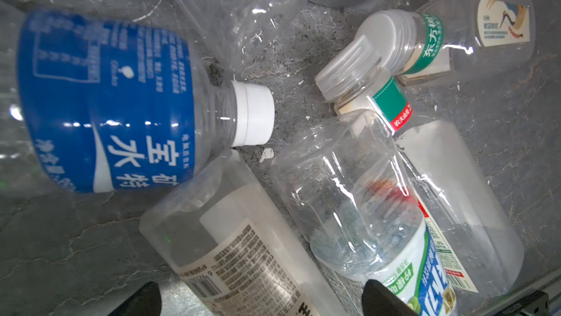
Q: Of two statements, 'the green-white labelled bottle located at (384, 226) is left of the centre' and 'the green-white labelled bottle located at (384, 226) is right of the centre', which is false, the second or the first?
Options: the first | the second
A: the first
Q: From the camera's view, to which side is the gripper displaced from the green-white labelled bottle located at (384, 226), right or left?
Options: left | right
A: left
